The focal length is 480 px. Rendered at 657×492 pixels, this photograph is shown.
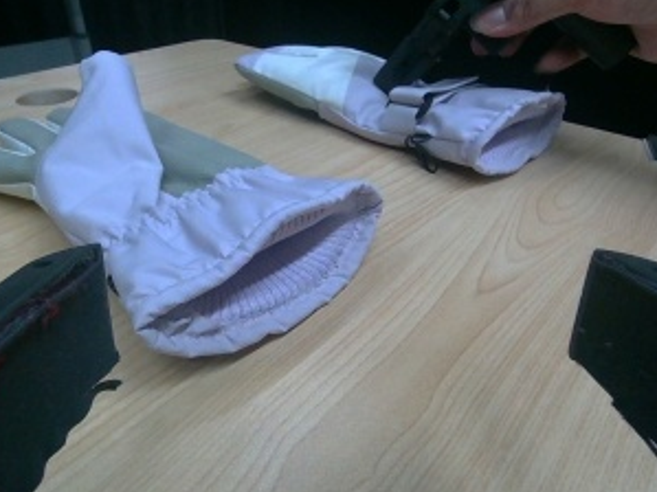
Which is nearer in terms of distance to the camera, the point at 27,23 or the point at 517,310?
the point at 517,310

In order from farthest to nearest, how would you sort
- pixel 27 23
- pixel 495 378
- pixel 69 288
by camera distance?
pixel 27 23 → pixel 495 378 → pixel 69 288

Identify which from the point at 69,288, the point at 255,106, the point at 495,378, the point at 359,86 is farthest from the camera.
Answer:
the point at 255,106

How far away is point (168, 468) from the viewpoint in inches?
5.29

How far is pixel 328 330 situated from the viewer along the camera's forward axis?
186mm

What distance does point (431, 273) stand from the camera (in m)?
0.220

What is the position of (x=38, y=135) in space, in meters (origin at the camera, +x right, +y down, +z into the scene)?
(-0.173, -0.066, 0.273)

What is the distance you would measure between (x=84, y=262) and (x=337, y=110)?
0.282m

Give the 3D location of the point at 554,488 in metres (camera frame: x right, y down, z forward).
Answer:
(0.064, 0.069, 0.139)

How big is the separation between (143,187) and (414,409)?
14.0cm

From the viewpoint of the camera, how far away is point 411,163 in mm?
314

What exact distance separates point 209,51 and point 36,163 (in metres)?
0.355

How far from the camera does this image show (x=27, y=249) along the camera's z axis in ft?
0.709

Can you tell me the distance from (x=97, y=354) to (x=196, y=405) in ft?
0.255

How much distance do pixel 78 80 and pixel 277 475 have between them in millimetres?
437

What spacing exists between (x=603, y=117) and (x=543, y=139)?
0.440 ft

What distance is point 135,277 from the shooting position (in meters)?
0.150

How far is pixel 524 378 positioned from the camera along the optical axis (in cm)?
17.2

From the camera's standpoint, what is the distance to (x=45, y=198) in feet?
0.665

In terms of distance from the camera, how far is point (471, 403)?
0.532 feet

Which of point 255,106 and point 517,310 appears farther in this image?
point 255,106

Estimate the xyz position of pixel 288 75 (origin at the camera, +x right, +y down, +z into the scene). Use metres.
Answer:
(-0.030, -0.128, 0.357)

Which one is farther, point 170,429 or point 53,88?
point 53,88
